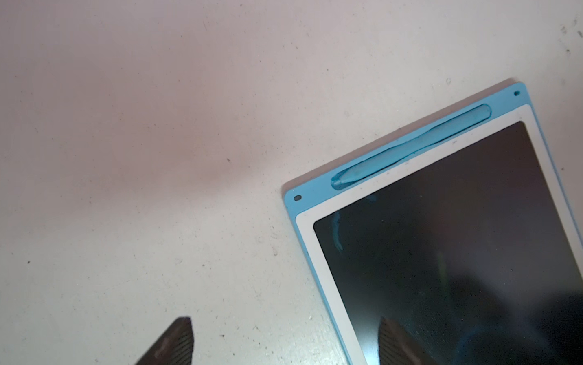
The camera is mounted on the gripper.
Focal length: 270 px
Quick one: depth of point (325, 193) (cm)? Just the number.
18.0

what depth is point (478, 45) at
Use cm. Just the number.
20.1

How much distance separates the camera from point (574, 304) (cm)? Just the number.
20.8

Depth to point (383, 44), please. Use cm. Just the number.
18.9

